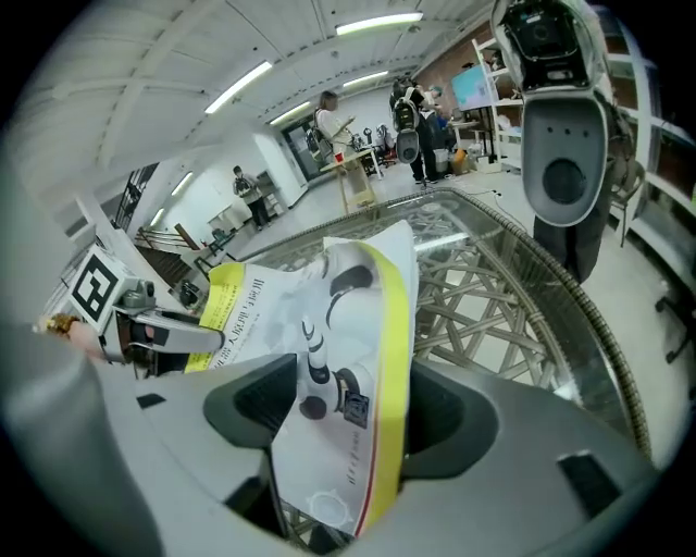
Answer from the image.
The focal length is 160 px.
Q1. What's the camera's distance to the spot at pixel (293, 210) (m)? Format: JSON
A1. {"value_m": 4.11}

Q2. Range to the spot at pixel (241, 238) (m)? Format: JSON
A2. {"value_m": 3.78}

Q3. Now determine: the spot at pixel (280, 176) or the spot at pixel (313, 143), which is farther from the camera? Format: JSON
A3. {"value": "spot at pixel (280, 176)"}

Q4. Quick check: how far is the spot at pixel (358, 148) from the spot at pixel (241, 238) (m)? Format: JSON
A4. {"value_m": 3.52}

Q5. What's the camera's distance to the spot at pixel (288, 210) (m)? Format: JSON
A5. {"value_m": 4.35}

